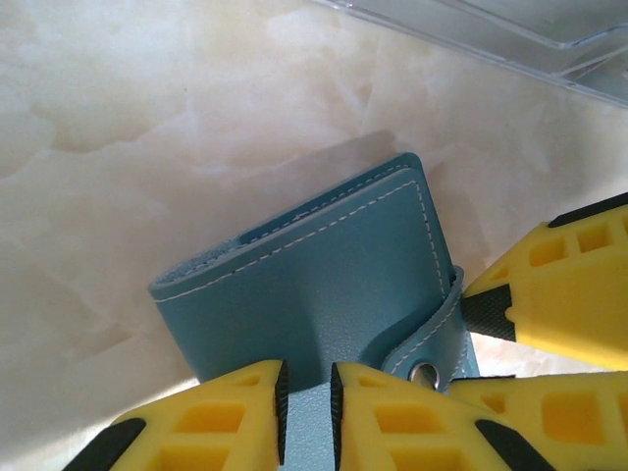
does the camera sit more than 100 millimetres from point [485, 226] yes
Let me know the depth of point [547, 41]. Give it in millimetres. about 115 millimetres
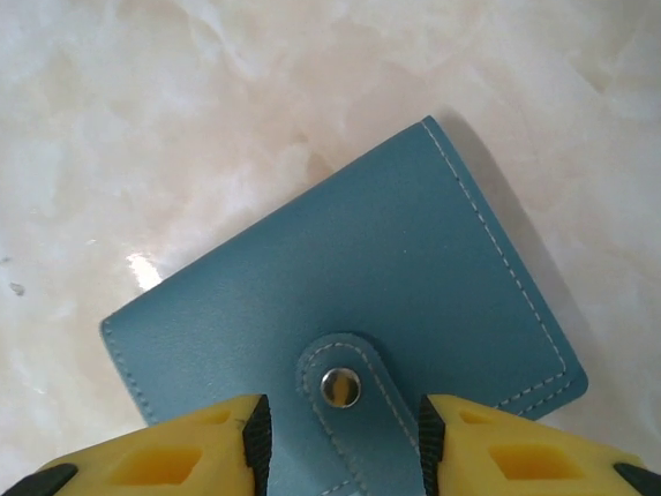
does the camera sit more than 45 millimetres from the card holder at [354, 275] yes
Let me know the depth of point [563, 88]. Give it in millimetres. about 116 millimetres
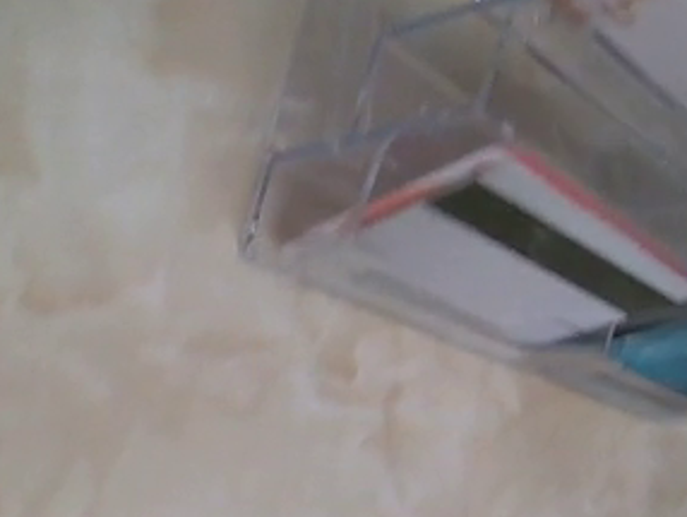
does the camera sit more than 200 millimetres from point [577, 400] yes
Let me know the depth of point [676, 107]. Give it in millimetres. about 207 millimetres
